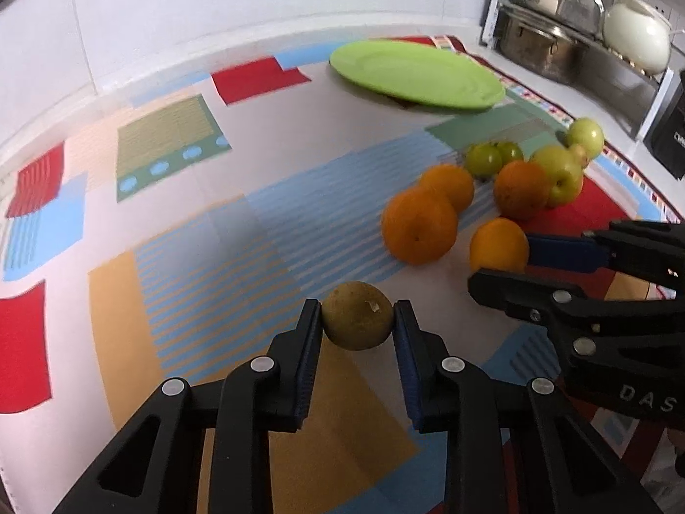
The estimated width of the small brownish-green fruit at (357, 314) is 3 cm.
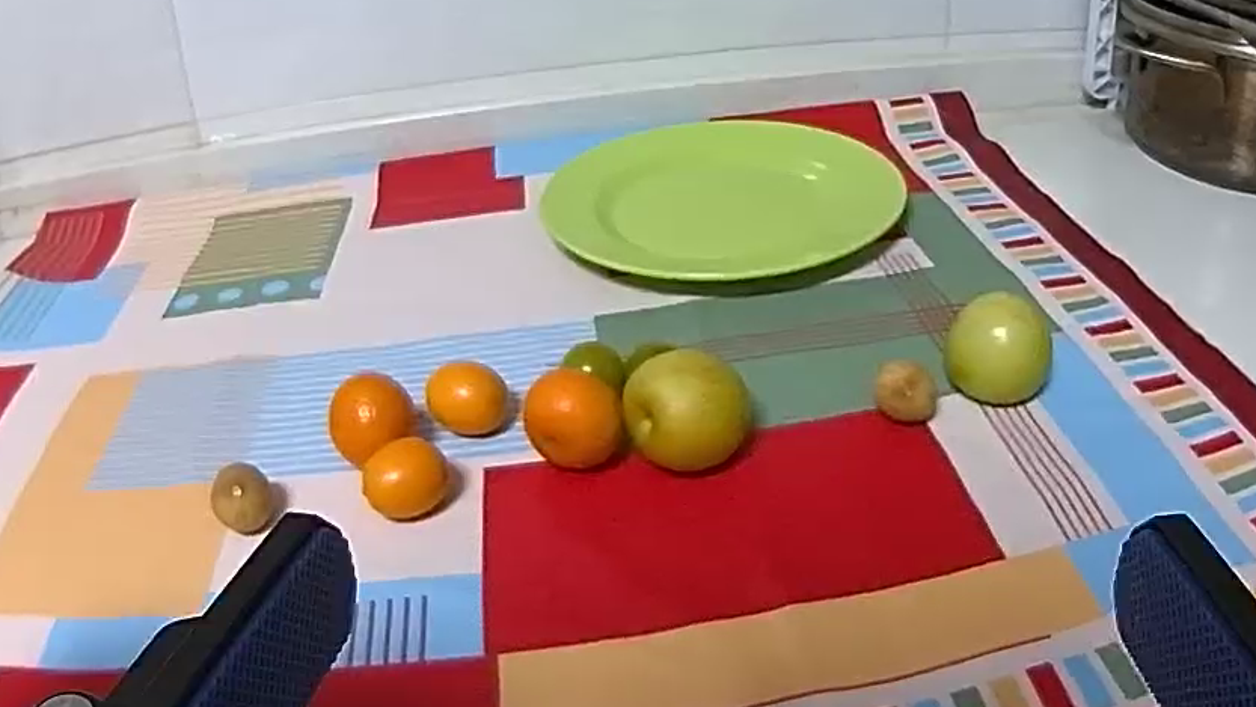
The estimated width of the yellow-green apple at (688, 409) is 5 cm.
